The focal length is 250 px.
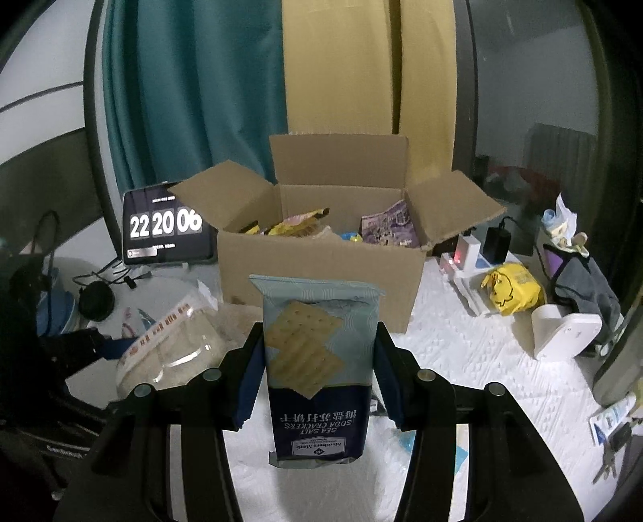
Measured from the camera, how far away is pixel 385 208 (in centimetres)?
48.0

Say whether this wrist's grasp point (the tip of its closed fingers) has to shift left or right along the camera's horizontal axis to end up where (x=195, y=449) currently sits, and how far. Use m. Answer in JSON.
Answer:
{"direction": "left", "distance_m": 0.033}

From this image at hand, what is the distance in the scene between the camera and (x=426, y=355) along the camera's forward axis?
0.282 m

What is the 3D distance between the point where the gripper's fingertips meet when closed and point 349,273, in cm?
16.2

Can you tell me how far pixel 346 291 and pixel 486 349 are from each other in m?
0.298

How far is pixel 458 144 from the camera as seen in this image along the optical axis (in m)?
0.397

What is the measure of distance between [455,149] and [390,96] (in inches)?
6.92

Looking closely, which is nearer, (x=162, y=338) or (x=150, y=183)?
(x=162, y=338)

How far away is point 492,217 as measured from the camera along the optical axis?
0.239 m

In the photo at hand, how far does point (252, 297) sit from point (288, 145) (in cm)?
29.2

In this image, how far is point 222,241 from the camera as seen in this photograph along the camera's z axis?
12.05 inches

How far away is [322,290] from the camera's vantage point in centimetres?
10.5

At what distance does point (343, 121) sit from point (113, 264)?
641mm

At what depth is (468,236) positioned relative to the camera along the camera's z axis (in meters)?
0.381

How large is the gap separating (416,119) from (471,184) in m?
0.146

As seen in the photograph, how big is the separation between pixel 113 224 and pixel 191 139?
32.7cm

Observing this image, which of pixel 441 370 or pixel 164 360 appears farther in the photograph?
pixel 441 370

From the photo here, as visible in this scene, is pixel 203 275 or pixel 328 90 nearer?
pixel 328 90

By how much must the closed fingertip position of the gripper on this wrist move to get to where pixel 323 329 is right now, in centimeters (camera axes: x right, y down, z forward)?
(0.1, -0.8, -2.8)

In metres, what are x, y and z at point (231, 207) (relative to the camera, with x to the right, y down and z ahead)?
(-0.136, -0.086, 0.365)

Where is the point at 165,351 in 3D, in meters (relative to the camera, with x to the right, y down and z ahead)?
(-0.114, 0.067, 0.151)

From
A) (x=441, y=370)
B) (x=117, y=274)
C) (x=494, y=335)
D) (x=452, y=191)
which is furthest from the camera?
(x=117, y=274)

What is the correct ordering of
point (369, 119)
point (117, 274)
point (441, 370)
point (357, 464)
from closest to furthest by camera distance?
point (357, 464)
point (441, 370)
point (369, 119)
point (117, 274)

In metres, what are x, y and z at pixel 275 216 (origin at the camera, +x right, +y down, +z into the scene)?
(-0.088, -0.095, 0.500)

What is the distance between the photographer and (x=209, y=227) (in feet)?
1.520

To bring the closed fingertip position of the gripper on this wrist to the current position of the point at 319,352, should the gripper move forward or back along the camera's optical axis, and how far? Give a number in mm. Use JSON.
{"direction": "back", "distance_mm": 28}

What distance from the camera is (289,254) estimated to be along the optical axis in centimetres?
29.2
